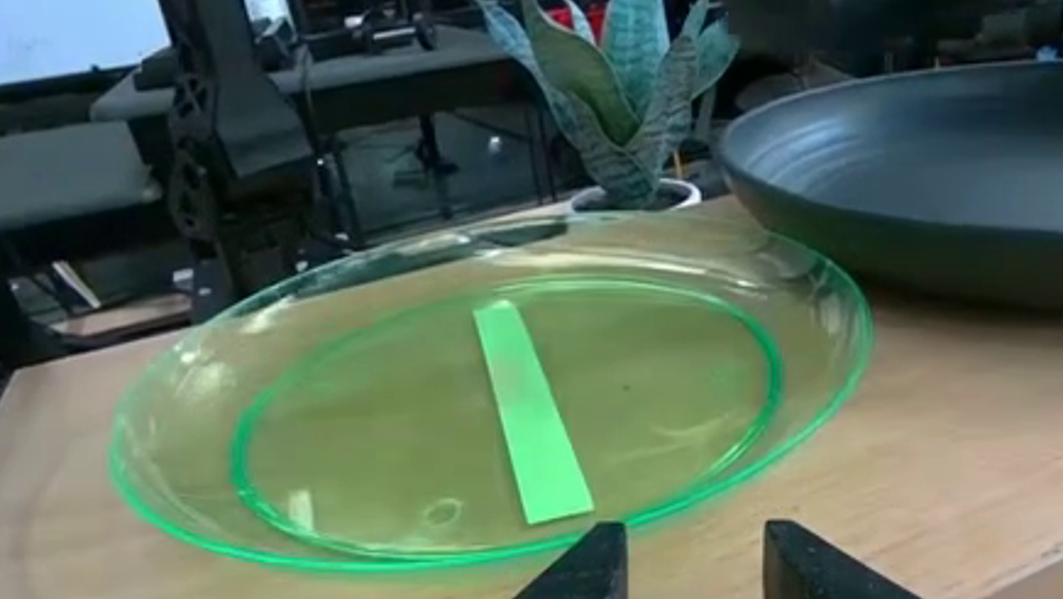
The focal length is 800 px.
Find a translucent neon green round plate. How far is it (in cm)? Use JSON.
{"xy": [509, 382], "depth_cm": 19.6}
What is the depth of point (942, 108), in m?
0.304
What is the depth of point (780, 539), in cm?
9.9
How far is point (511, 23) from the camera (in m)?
0.524
